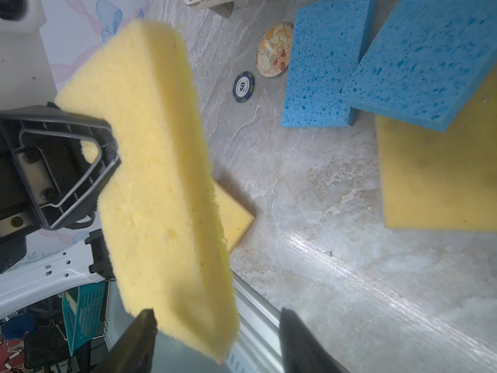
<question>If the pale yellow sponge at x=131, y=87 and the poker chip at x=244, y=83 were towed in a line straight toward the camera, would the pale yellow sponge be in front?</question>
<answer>yes</answer>
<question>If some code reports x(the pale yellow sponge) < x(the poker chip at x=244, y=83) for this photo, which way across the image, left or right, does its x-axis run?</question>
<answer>right</answer>
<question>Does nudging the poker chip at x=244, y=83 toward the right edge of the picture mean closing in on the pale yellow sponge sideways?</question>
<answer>no</answer>
